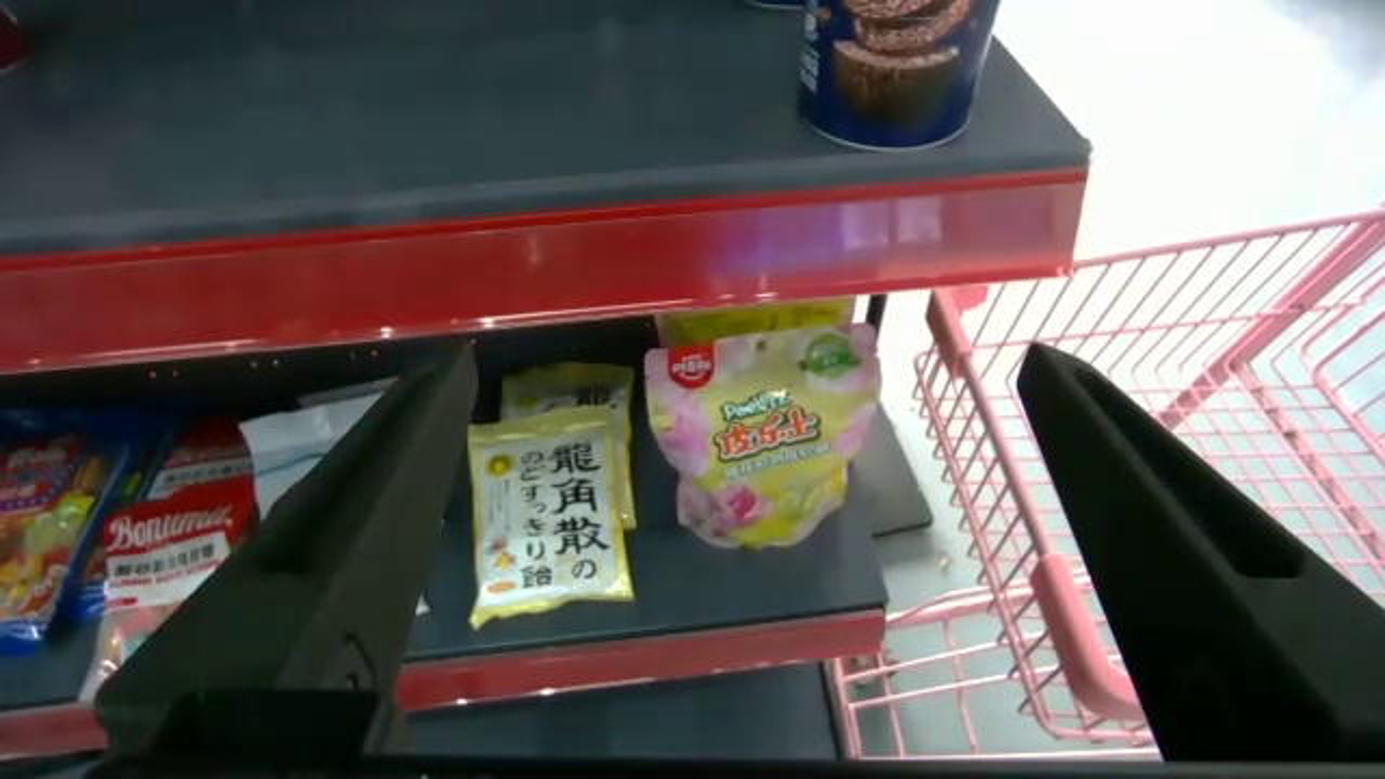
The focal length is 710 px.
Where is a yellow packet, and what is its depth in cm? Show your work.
Position in the image: (550, 520)
Endpoints: (531, 419), (551, 608)
Apparent size = sqrt((551 - 531)^2 + (608 - 419)^2) = 190 px
Real size ≈ 17.2 cm
Distance from the camera = focal length * real size / apparent size = 710 * 17.2 / 190 = 64.3 cm
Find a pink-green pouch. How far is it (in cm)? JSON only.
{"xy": [762, 433], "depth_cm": 53.6}
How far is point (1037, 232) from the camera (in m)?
0.266
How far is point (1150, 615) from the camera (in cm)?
8.8
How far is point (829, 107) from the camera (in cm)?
25.3
